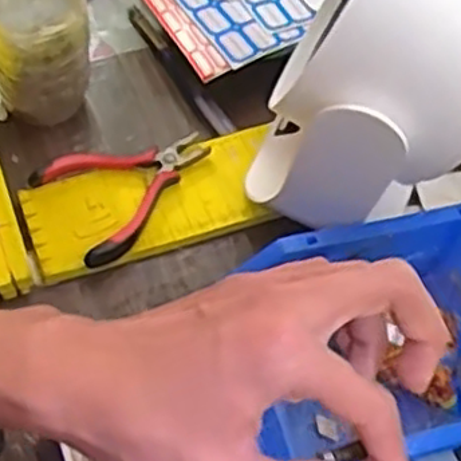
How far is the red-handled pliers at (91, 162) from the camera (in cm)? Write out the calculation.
Opposite edges: (29, 185), (210, 148)
Physical size across the view ≈ 12.1 cm
Size in pixels = √((210 - 29)² + (185 - 148)²) = 185 px
Focal length ≈ 820 px
Depth = focal length · physical size / size in pixels = 820 · 12.1 / 185 = 53.6 cm
